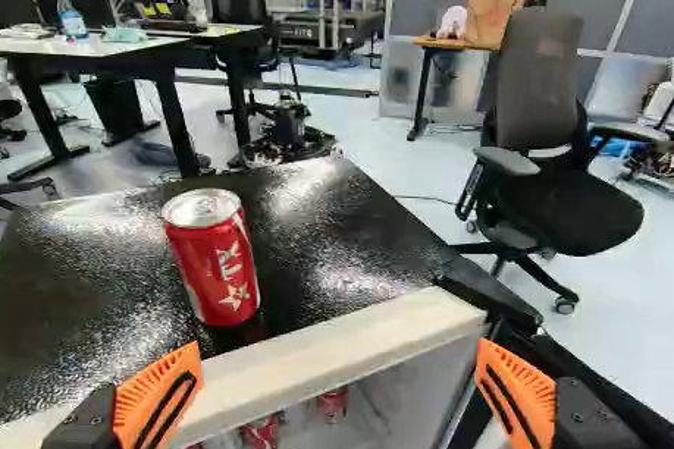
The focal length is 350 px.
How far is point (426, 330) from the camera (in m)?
0.299
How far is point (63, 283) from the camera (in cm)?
33.1
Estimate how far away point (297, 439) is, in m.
0.603
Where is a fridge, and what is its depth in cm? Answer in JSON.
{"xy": [31, 326], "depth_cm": 29.0}
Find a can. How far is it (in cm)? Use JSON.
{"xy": [213, 258], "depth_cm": 25.1}
